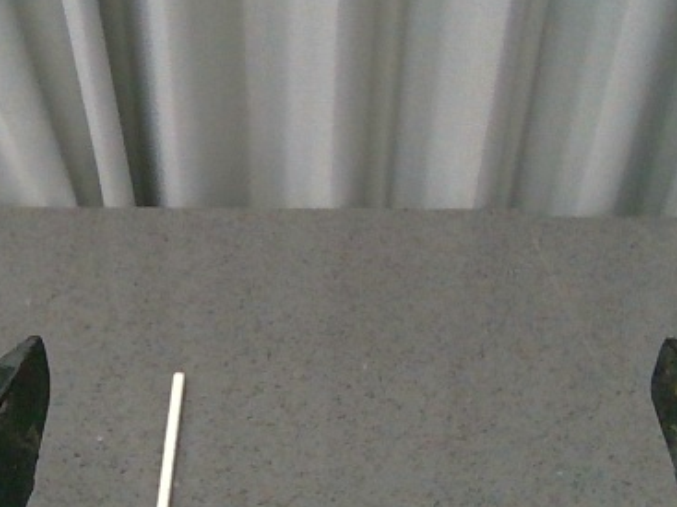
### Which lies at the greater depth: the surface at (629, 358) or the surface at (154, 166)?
the surface at (154, 166)

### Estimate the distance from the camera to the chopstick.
41.2cm

